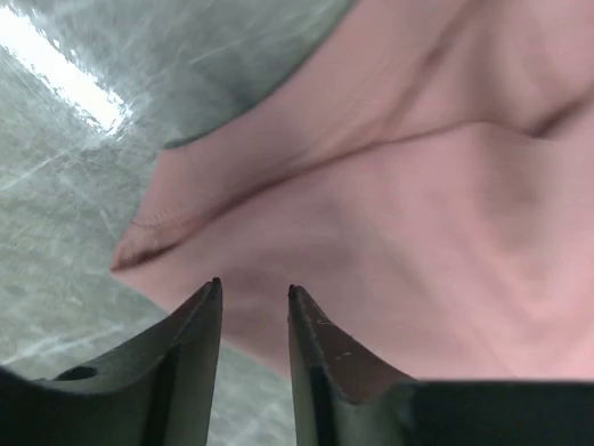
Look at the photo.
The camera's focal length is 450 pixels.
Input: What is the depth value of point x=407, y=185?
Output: 16.3 centimeters
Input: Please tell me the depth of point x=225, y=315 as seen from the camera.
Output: 17.7 centimeters
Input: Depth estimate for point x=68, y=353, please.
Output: 17.5 centimeters
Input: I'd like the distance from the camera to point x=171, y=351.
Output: 8.5 centimeters
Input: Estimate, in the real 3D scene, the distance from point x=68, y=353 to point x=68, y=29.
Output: 12.3 centimeters
